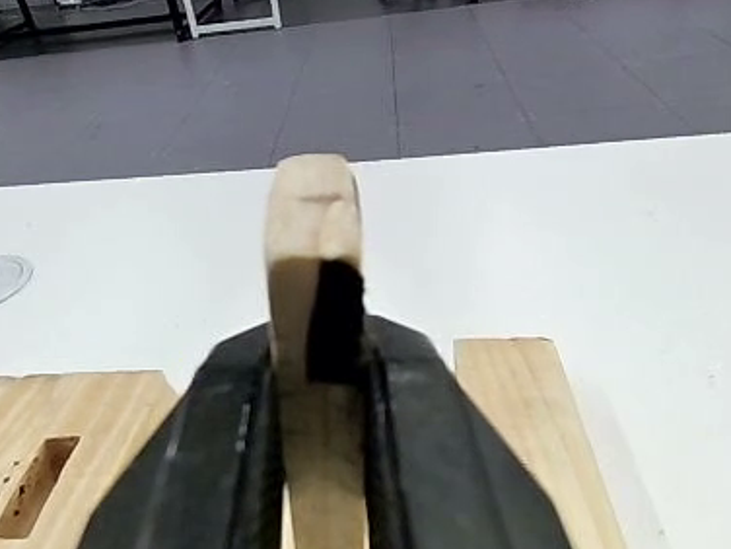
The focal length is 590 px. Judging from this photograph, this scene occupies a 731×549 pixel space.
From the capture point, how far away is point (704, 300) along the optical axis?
24.3 centimetres

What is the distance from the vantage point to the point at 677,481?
180mm

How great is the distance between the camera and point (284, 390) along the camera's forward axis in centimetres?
7.6

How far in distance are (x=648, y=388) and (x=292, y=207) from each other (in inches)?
6.99

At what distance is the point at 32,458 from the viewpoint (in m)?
0.164

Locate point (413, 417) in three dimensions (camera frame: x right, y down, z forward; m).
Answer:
(0.005, 0.016, 0.067)

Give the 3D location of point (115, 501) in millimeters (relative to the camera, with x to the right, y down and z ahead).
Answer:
(-26, 23, 59)

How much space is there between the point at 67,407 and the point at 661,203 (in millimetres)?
281

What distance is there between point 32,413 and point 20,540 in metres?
0.045

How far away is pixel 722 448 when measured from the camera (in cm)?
18.9

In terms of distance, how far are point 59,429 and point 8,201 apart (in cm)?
26.8

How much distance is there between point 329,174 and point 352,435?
0.036 metres

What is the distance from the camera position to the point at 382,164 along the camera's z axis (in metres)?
0.366

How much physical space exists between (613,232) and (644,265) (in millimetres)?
27

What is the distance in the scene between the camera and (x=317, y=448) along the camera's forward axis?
0.081 metres

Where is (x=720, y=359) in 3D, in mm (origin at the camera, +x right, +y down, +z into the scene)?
(127, 30, 219)

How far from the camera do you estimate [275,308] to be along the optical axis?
71 mm

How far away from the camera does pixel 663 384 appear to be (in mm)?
210
